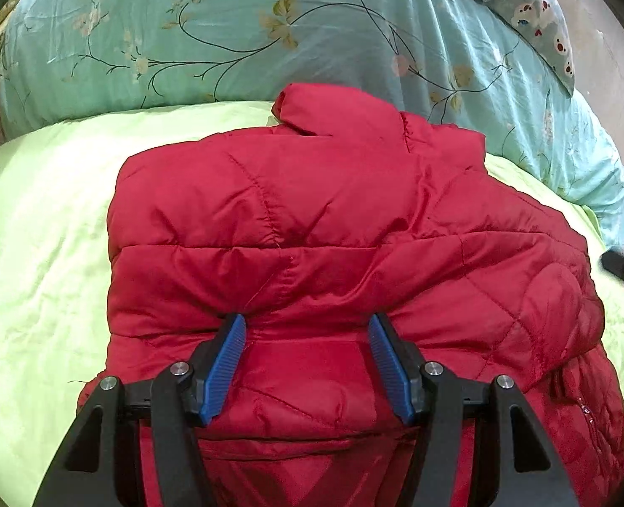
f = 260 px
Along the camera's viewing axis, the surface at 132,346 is 0.094 m out.
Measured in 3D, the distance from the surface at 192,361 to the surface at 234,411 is 0.028 m.
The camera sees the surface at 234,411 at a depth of 0.082 m.
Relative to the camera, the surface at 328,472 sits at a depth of 0.083 m.
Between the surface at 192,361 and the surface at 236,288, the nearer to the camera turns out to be the surface at 192,361.
